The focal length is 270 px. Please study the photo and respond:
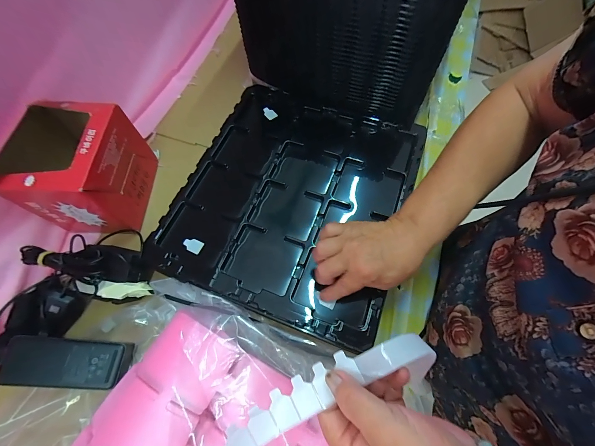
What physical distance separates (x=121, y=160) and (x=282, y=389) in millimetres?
390

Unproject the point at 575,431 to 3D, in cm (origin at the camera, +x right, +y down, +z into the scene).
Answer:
(16.3, 12.2, 16.0)

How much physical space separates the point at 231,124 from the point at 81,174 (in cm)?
23.4

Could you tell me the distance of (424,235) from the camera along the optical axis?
0.995 feet

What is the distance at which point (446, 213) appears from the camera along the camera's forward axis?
0.989ft

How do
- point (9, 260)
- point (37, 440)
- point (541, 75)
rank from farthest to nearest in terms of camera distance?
point (9, 260), point (37, 440), point (541, 75)

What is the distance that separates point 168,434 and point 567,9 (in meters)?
2.429

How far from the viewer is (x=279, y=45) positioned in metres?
0.465

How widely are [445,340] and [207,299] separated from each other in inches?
11.39

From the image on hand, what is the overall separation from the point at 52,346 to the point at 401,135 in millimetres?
577

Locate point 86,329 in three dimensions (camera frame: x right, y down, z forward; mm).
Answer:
(-307, 154, 397)

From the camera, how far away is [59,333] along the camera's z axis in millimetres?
394

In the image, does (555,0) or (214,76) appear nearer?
(214,76)

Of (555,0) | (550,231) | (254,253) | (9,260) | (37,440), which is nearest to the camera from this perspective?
(550,231)

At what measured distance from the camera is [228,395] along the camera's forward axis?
1.003 feet

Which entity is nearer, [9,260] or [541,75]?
[541,75]

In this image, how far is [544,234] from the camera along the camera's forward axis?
0.650 feet

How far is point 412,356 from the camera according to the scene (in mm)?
222

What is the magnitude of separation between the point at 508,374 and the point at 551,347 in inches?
2.88

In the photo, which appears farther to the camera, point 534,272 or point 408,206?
point 408,206

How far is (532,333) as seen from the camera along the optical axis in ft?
0.604

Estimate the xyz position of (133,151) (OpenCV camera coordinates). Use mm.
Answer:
(-266, -117, 444)

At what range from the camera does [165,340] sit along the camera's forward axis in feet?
1.059
